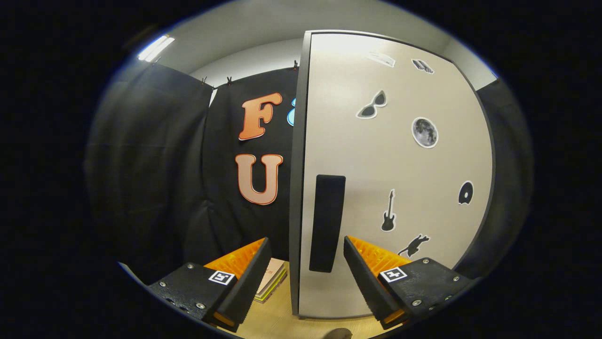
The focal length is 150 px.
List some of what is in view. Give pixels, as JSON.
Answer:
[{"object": "shoe cabinet door", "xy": [395, 155]}, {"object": "black cloth wall", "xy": [155, 179]}, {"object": "ceiling light", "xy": [155, 48]}]

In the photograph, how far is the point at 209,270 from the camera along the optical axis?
0.062 m
